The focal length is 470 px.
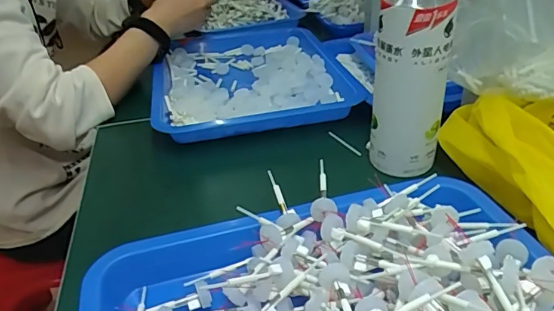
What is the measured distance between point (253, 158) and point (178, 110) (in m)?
0.140

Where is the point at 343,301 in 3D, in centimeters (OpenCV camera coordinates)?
(4.3, 9.4, 30.0)

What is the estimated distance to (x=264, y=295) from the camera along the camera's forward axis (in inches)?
12.86

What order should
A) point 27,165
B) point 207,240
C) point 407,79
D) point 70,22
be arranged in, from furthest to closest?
point 70,22, point 27,165, point 407,79, point 207,240

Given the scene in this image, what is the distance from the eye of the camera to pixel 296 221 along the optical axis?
37.7cm

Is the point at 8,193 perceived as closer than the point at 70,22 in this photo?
Yes

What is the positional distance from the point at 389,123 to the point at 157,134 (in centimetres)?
26.9

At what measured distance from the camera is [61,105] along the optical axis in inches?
22.66

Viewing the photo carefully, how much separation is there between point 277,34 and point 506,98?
48.3cm

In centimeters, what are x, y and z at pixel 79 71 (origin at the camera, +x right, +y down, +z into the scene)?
(-25.3, -10.7, 59.7)

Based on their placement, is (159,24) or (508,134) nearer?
(508,134)

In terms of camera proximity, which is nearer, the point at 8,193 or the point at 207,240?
the point at 207,240

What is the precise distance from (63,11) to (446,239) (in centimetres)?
85.0

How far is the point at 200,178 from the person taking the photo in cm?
52.5

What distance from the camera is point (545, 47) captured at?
1.464 ft

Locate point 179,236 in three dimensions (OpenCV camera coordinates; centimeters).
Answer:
(-7.8, 6.6, 37.6)

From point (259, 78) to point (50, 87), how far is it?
0.289 meters

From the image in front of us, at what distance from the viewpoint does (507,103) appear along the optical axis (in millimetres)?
424

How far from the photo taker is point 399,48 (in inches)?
16.43

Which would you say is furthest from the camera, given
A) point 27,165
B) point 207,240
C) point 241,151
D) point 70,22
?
point 70,22

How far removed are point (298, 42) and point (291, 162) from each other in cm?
36.6

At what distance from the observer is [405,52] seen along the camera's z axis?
41.6 centimetres

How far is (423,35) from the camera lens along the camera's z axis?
0.402 meters
